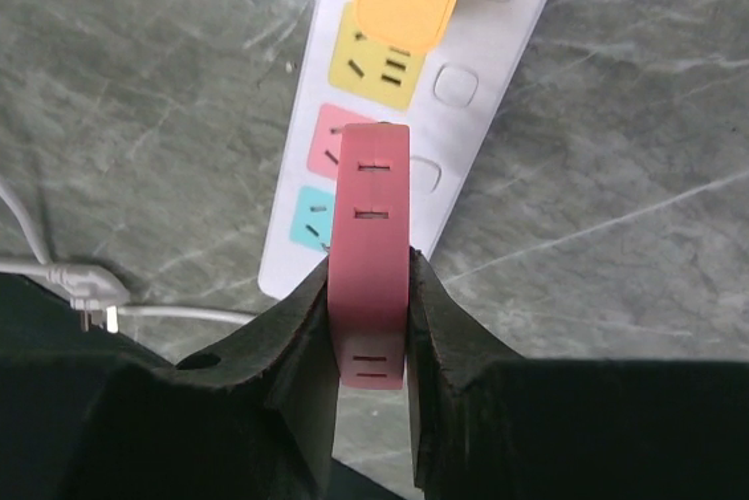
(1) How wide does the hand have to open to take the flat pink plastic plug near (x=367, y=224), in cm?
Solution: 1.6 centimetres
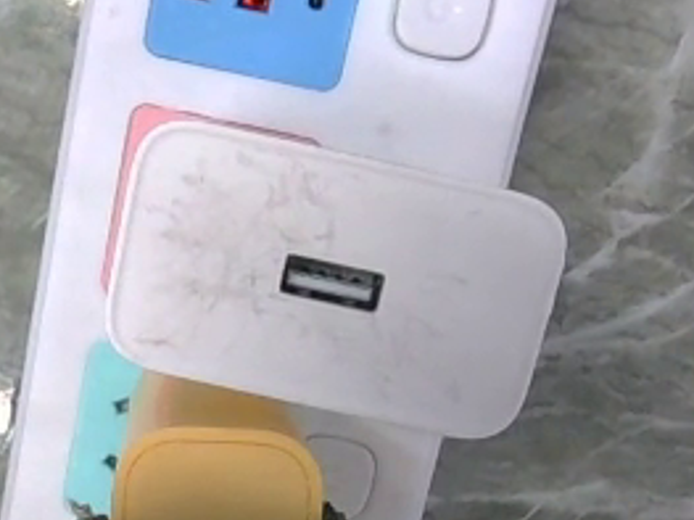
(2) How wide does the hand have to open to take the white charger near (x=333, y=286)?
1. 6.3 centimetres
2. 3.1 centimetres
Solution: 2
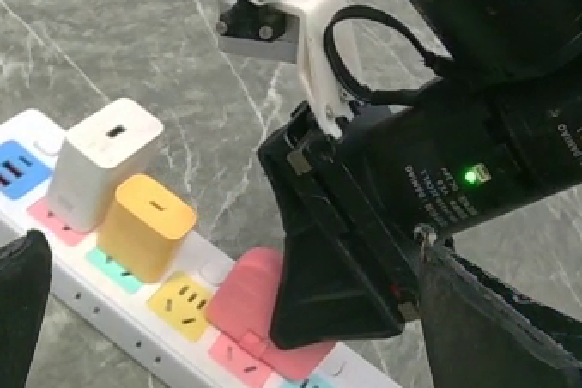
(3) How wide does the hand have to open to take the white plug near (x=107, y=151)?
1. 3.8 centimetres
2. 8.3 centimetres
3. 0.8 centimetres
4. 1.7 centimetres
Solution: 1
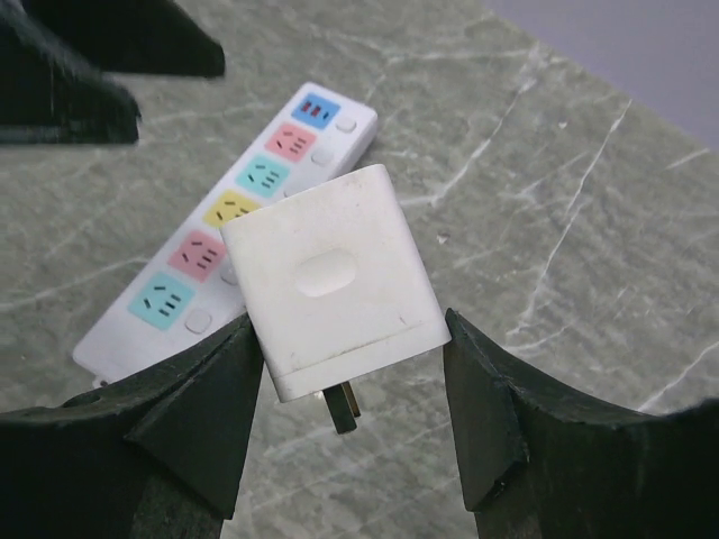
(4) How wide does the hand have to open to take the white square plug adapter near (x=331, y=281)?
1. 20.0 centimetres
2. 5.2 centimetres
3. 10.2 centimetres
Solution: 2
